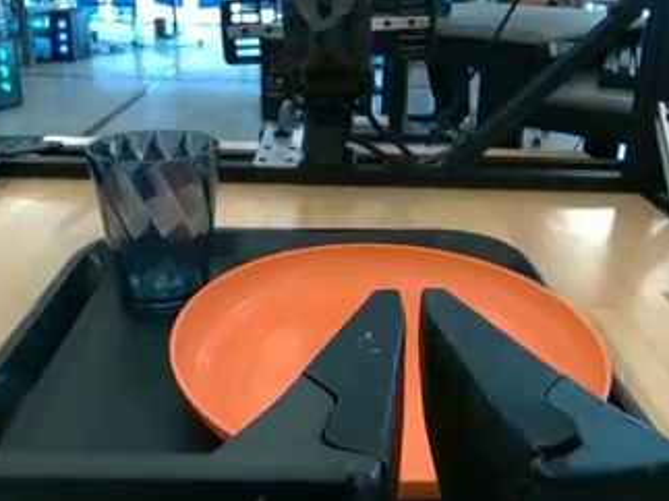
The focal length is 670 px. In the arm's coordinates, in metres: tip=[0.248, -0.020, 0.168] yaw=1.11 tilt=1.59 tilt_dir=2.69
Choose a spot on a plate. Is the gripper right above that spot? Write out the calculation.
Plate: pixel (301, 338)
Where the gripper would land: below the image
Gap right in the image: about -0.037 m
Gap up in the image: about 0.286 m
Image right, in the arm's axes = (cos(yaw), sin(yaw)) = (cos(1.11), sin(1.11)) = (0.445, 0.896)
Image up, in the arm's axes = (-sin(yaw), cos(yaw)) = (-0.896, 0.445)
Move = gap right * image right + gap up * image up = -0.037 * (0.445, 0.896) + 0.286 * (-0.896, 0.445) = (-0.273, 0.094) m
New position = tip + move = (0.248, -0.020) + (-0.273, 0.094) = (-0.025, 0.074) m
Length of the move = sqrt((-0.273)^2 + 0.094^2) = 0.289 m
Lined up (within 0.02 m)? 0.289 >= 0.02, so no
